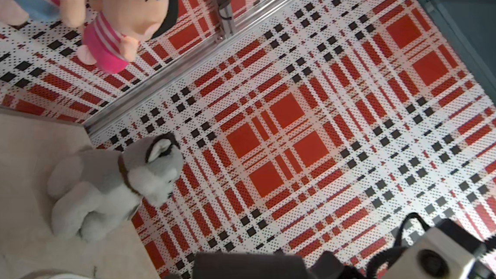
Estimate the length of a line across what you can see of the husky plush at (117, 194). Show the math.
Real size ≈ 12.7 cm
Endpoints: (108, 149), (123, 220)
Size in pixels = sqrt((123 - 108)^2 + (220 - 149)^2) = 73 px
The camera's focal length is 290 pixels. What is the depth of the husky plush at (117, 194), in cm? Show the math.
Depth = focal length * real size / size in pixels = 290 * 12.7 / 73 = 50.5 cm
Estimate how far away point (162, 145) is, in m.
0.51
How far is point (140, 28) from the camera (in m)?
0.42
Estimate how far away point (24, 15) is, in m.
0.31
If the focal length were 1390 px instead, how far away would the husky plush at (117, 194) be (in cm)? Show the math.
Depth = focal length * real size / size in pixels = 1390 * 12.7 / 73 = 241.8 cm
